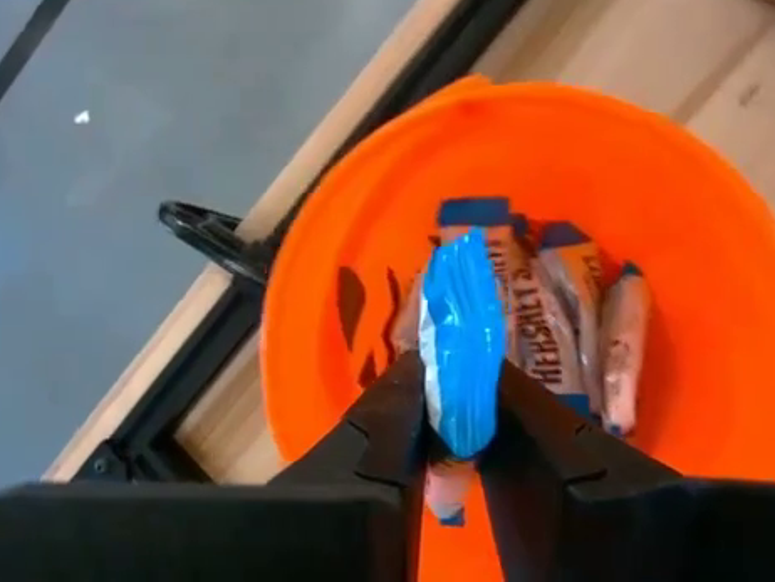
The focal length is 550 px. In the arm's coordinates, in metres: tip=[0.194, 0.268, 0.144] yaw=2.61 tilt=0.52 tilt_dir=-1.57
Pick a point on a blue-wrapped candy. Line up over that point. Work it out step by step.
Blue-wrapped candy: at (465, 351)
Spot straight below the gripper: (517, 353)
Gap right in the picture ≈ 0.008 m (measured parallel to the ground, though from here the point appears left of the landing spot)
Gap up in the picture ≈ 0.007 m
Picture right, in the arm's axes = (cos(yaw), sin(yaw)) = (cos(2.61), sin(2.61)) = (-0.862, 0.507)
Picture up, in the arm's axes = (-sin(yaw), cos(yaw)) = (-0.507, -0.862)
Move = gap right · picture right + gap up · picture up = 0.008 · (-0.862, 0.507) + 0.007 · (-0.507, -0.862) = (-0.010, -0.002) m
New position = tip + move = (0.194, 0.268) + (-0.010, -0.002) = (0.184, 0.266) m
Distance to move = √((-0.010)² + (-0.002)²) = 0.010 m
Lined up already (within 0.02 m)? 0.010 < 0.02, so yes
